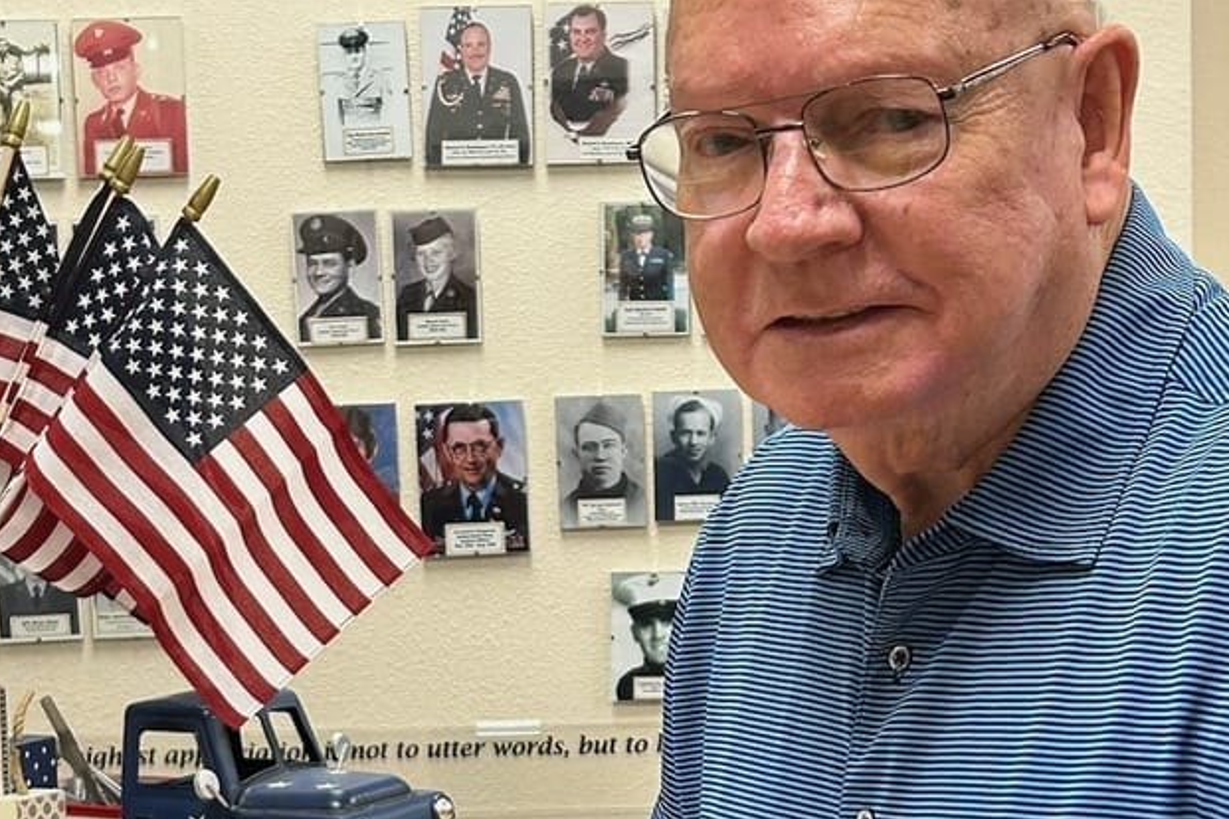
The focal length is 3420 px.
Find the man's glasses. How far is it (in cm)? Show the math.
Pixel: (830, 131)
Opposite edges: (644, 182), (1079, 40)
Apparent size = sqrt((1079 - 644)^2 + (182 - 40)^2) = 458 px
Real size: about 19.0 cm
Distance from the camera = focal length * real size / apparent size = 3420 * 19.0 / 458 = 141.9 cm
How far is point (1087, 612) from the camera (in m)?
1.397
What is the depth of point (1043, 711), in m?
1.397
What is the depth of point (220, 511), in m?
2.160
